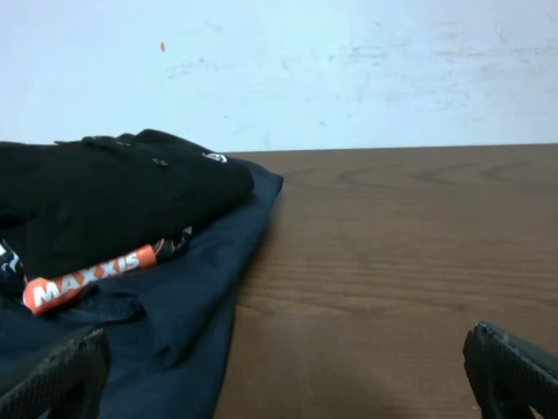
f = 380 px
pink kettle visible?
no
